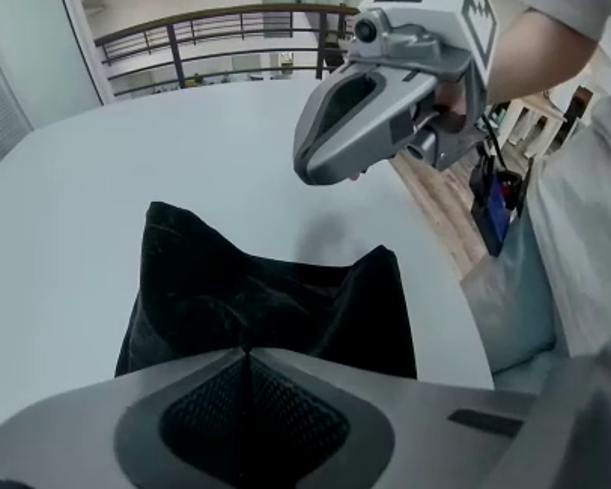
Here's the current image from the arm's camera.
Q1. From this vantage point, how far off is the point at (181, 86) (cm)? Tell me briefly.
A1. Roughly 159.2 centimeters.

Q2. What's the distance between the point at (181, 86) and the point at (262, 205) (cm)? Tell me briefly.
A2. Around 220.3 centimeters.

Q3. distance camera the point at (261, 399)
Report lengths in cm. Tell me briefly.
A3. That's 9.4 centimeters.

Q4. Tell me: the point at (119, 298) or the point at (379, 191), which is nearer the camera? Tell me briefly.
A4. The point at (119, 298).

